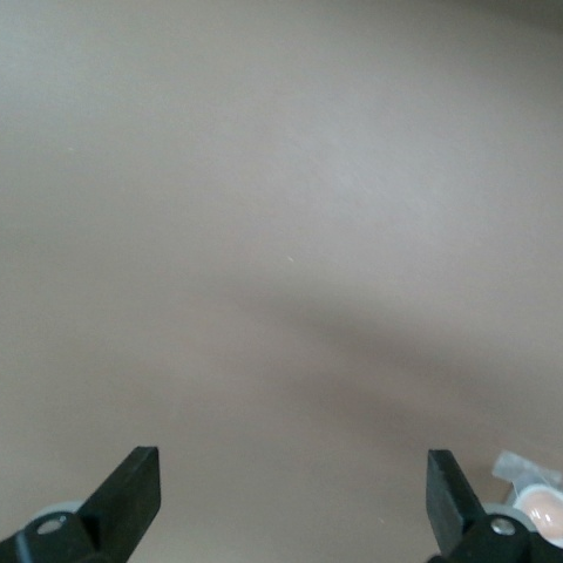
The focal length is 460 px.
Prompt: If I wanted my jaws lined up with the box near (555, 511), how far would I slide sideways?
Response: right by 237 millimetres

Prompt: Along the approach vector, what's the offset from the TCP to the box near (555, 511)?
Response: 263 millimetres

